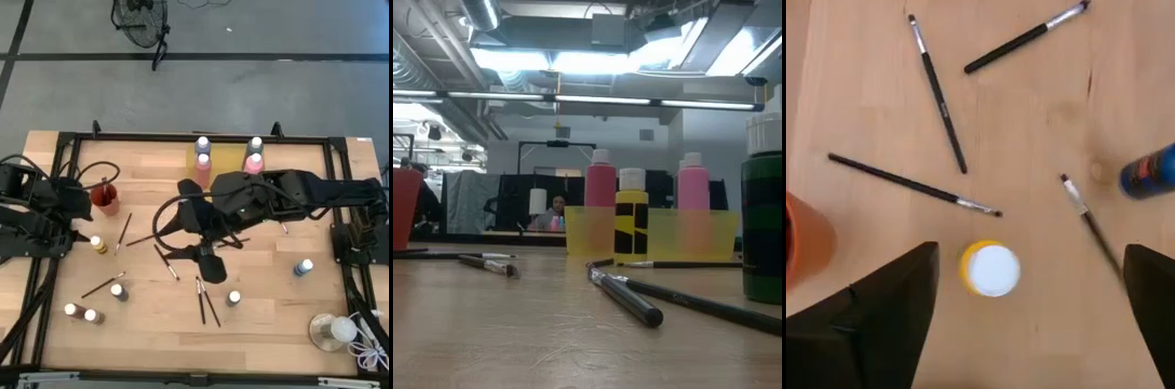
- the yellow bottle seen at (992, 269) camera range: 19 cm.
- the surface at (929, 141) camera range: 30 cm.
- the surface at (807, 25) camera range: 30 cm.
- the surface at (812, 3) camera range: 31 cm.
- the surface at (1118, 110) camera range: 32 cm.
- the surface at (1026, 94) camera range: 31 cm.
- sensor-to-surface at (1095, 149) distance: 31 cm.
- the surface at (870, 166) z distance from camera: 29 cm.
